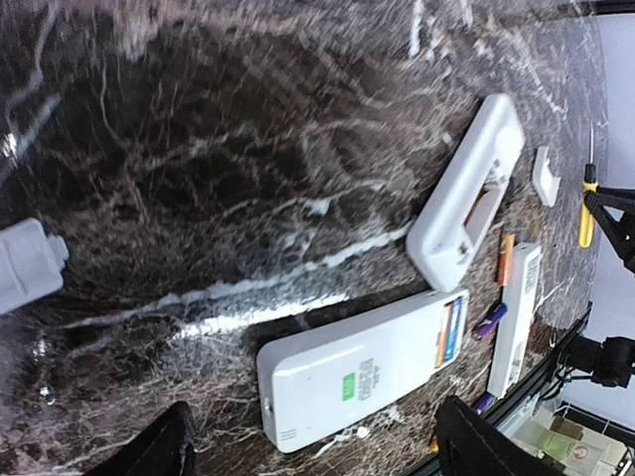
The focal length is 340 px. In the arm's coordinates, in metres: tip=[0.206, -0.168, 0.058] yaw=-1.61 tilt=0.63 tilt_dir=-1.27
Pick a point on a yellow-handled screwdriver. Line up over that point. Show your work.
Yellow-handled screwdriver: pixel (589, 183)
Going straight down, the gripper lands at: (259, 363)
Error right in the image ≈ 0.359 m
Error up in the image ≈ 0.064 m
Image right, in the arm's axes = (cos(yaw), sin(yaw)) = (cos(-1.61), sin(-1.61)) = (-0.039, -0.999)
Image up, in the arm's axes = (-sin(yaw), cos(yaw)) = (0.999, -0.039)
Move = error right × image right + error up × image up = 0.359 × (-0.039, -0.999) + 0.064 × (0.999, -0.039) = (0.050, -0.361) m
New position = tip + move = (0.206, -0.168) + (0.050, -0.361) = (0.256, -0.529) m
Length of the move = √(0.050² + (-0.361)²) = 0.364 m
Lined up to begin with (within 0.02 m)? 0.364 ≥ 0.02, so no
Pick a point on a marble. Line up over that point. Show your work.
Marble: pixel (234, 159)
Going straight down, the gripper lands at: (259, 363)
Error right in the image ≈ 0.001 m
Error up in the image ≈ 0.076 m
Image right, in the arm's axes = (cos(yaw), sin(yaw)) = (cos(-1.61), sin(-1.61)) = (-0.039, -0.999)
Image up, in the arm's axes = (-sin(yaw), cos(yaw)) = (0.999, -0.039)
Move = error right × image right + error up × image up = 0.001 × (-0.039, -0.999) + 0.076 × (0.999, -0.039) = (0.076, -0.004) m
New position = tip + move = (0.206, -0.168) + (0.076, -0.004) = (0.282, -0.172) m
Length of the move = √(0.076² + (-0.004)²) = 0.076 m
Lined up to begin with (within 0.02 m)? 0.076 ≥ 0.02, so no
